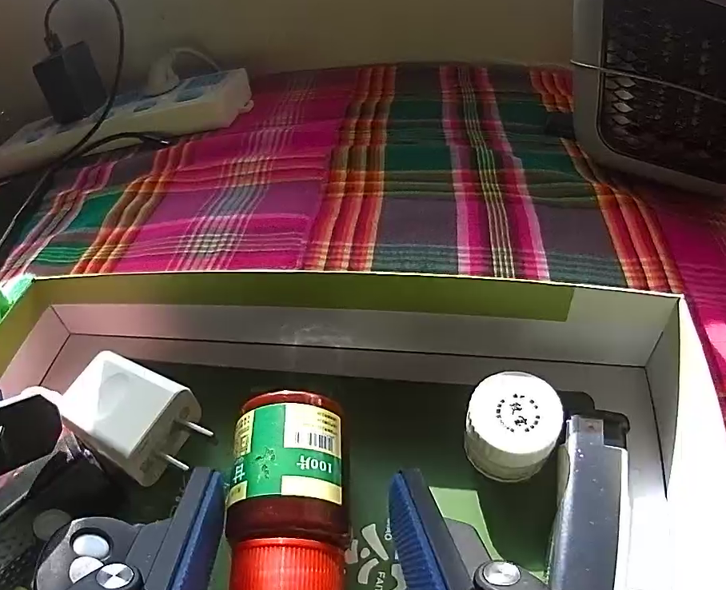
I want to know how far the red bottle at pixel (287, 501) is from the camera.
10 centimetres
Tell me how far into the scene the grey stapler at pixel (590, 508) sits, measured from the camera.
11 centimetres
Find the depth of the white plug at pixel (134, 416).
13 centimetres
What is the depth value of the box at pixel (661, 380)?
14 centimetres
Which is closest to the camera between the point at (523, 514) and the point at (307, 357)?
The point at (523, 514)
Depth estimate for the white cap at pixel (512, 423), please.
12 centimetres
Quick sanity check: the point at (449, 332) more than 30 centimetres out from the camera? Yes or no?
No
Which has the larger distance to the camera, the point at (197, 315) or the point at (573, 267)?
The point at (573, 267)
